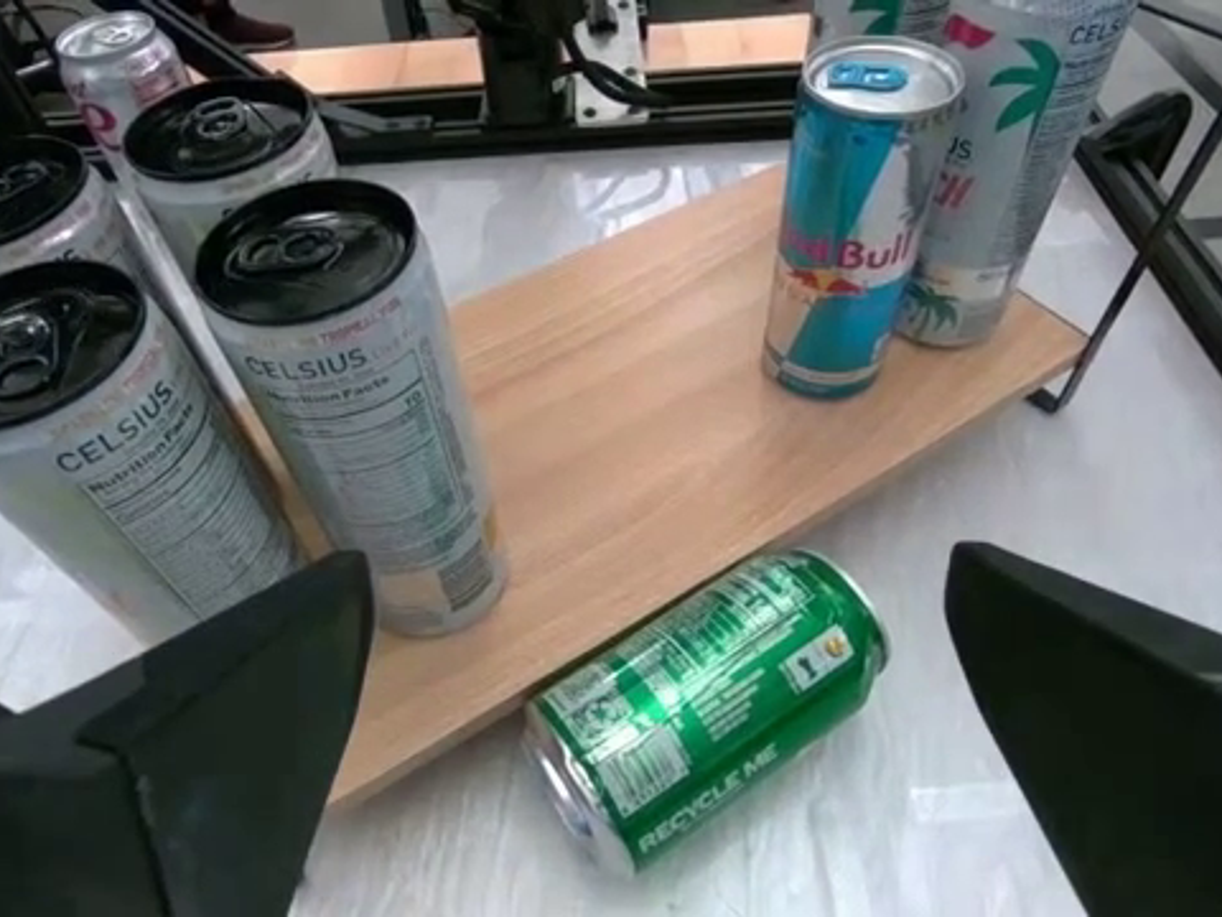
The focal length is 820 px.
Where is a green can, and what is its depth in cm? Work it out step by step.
Location: (711, 706)
Opposite edges: (555, 806), (853, 585)
Size in pixels = sqrt((853 - 555)^2 + (806 - 585)^2) = 371 px
Physical size: about 12.4 cm
Depth = focal length * physical size / size in pixels = 820 * 12.4 / 371 = 27.4 cm
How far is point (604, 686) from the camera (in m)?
0.27
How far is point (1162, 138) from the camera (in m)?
0.52
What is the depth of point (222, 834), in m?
0.07
